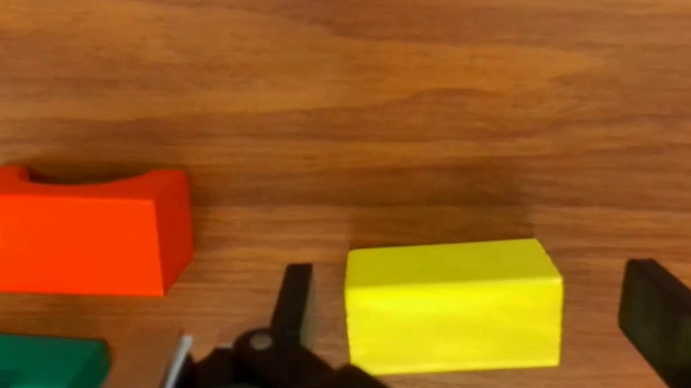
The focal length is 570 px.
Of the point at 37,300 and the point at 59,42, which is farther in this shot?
the point at 37,300

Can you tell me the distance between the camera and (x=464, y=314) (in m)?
0.153

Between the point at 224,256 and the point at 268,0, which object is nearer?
the point at 268,0

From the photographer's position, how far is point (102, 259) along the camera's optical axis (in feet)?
0.524

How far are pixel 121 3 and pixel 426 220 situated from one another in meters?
0.109

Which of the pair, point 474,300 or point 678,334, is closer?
point 678,334

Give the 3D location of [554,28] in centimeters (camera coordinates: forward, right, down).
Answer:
(16.0, 5.9, -4.7)

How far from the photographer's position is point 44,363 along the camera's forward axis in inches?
7.30

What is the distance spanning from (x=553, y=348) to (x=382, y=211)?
6.5 cm

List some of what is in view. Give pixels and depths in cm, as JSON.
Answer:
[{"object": "orange-red arch block", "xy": [52, 245], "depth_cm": 15.9}]

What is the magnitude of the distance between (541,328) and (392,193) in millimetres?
60

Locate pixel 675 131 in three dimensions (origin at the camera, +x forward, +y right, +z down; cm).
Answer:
(16.5, 9.8, -1.9)

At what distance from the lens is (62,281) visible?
162 millimetres

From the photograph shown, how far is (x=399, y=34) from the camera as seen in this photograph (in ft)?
0.537

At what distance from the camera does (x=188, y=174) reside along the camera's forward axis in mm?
181

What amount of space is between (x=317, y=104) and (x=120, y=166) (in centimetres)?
6.5

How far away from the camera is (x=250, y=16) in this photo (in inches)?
6.51

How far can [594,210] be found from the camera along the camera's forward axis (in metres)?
0.174
